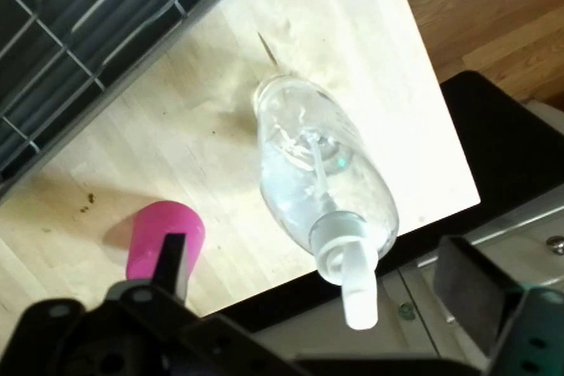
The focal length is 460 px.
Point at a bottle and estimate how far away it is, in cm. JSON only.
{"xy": [323, 187], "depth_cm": 26.7}
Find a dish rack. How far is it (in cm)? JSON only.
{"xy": [6, 50], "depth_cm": 37.4}
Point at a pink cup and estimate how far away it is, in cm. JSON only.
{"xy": [166, 218], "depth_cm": 45.8}
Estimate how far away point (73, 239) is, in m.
0.506
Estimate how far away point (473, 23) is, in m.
1.236
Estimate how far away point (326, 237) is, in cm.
23.4
